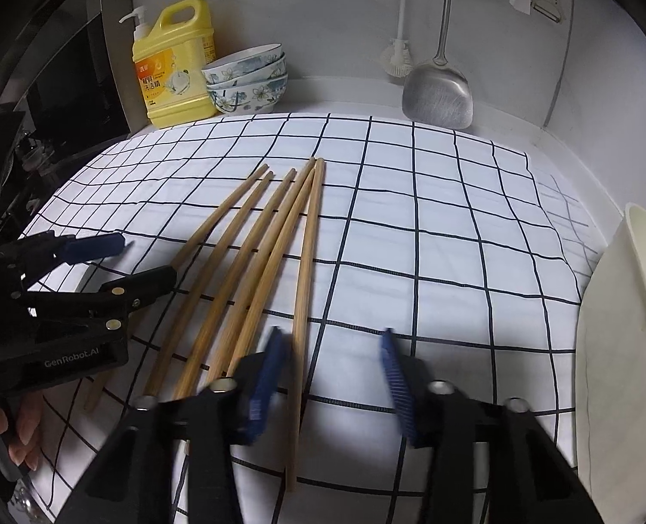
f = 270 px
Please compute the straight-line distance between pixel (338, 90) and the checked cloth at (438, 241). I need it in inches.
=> Approximately 12.4 in.
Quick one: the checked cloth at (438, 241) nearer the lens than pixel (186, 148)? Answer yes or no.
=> yes
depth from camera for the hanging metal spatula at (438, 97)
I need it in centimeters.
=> About 25.1 cm.
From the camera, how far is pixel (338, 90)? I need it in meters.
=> 0.345 m from the camera.
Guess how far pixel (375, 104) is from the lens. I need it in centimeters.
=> About 35.1 cm from the camera.
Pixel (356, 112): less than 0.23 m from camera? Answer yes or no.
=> no
